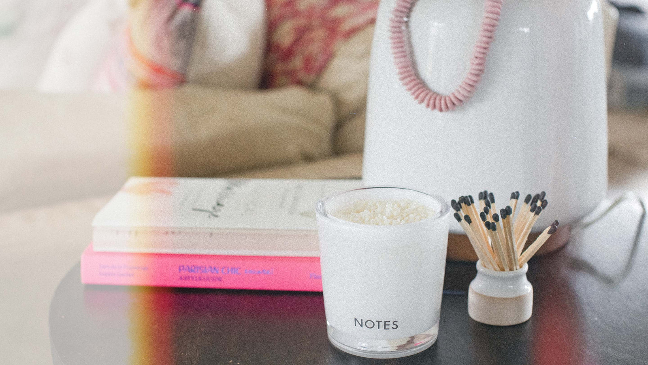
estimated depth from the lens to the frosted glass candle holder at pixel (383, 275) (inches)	20
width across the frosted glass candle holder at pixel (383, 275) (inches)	3
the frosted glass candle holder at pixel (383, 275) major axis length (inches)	4
